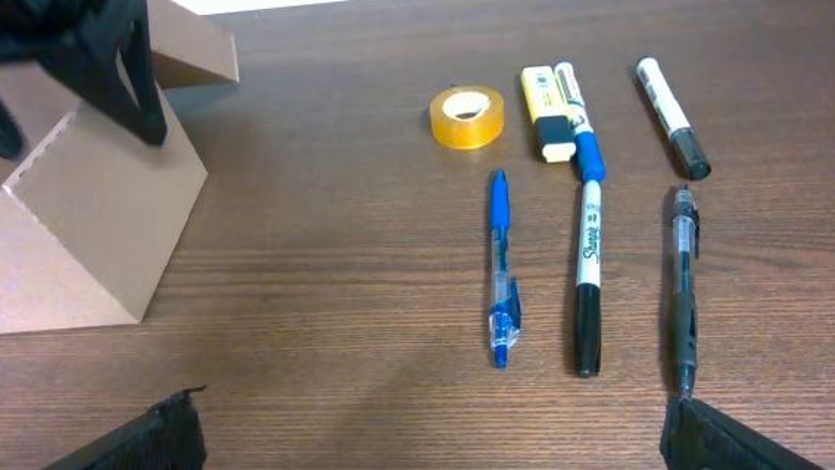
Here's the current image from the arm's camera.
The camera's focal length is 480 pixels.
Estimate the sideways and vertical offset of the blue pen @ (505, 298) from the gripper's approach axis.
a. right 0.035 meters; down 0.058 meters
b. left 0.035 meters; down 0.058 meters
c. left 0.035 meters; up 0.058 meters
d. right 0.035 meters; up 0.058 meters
a
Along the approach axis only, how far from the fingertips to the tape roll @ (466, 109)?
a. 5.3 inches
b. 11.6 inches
b
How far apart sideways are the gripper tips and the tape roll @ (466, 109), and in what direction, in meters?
Right 0.019 meters
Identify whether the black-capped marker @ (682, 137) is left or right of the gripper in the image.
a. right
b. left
a
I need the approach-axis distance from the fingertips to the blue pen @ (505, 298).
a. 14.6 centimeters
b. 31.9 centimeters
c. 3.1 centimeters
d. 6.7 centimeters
a
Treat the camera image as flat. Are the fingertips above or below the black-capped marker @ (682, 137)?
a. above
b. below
b
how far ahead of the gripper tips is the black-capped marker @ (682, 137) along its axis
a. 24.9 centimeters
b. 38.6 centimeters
a
